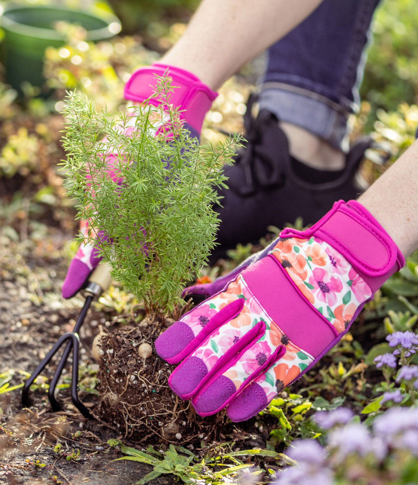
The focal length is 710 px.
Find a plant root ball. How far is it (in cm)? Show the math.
Pixel: (146, 393)
Endpoints: (102, 336), (199, 445)
Apparent size = √((199 - 102)² + (445 - 336)²) = 146 px
Actual size ≈ 12.6 cm
Distance from the camera = focal length × actual size / apparent size = 710 × 12.6 / 146 = 61.3 cm
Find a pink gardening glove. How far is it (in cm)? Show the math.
Pixel: (279, 312)
Endpoints: (180, 396), (380, 227)
Apparent size = √((380 - 180)² + (396 - 227)²) = 262 px
Actual size ≈ 22.5 cm
Distance from the camera = focal length × actual size / apparent size = 710 × 22.5 / 262 = 61.0 cm
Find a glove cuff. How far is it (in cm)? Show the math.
Pixel: (356, 241)
Endpoints: (321, 217), (398, 269)
Apparent size = √((398 - 321)² + (269 - 217)²) = 93 px
Actual size ≈ 8.1 cm
Distance from the camera = focal length × actual size / apparent size = 710 × 8.1 / 93 = 61.8 cm
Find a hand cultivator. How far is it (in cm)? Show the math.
Pixel: (73, 343)
Endpoints: (52, 409), (103, 263)
Apparent size = √((103 - 52)² + (409 - 263)²) = 155 px
Actual size ≈ 14.2 cm
Distance from the camera = focal length × actual size / apparent size = 710 × 14.2 / 155 = 65.0 cm
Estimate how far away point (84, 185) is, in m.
0.579
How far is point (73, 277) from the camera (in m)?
0.674
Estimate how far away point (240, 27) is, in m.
0.751
